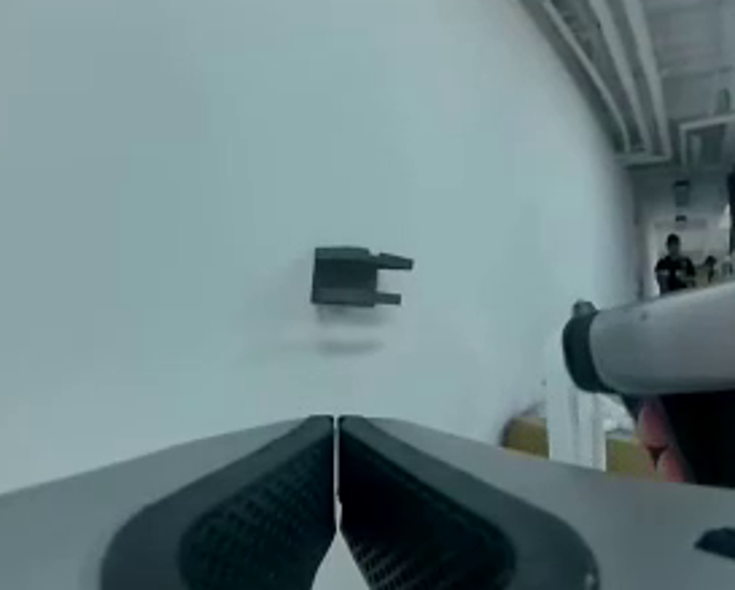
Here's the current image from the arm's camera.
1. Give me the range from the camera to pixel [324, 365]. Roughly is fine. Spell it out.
Seven hundred thirty-five millimetres
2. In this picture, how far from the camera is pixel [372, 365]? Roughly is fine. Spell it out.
Eight hundred thirty-five millimetres
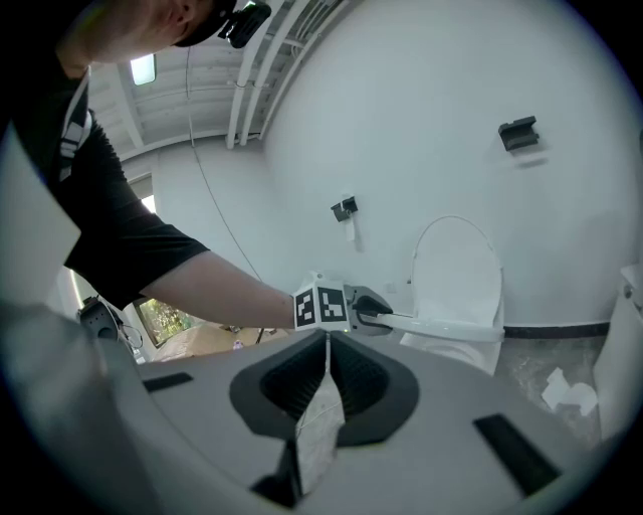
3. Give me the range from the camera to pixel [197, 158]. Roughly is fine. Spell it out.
One thousand four hundred twenty millimetres
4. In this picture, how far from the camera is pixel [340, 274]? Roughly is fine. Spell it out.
One thousand five hundred forty-seven millimetres
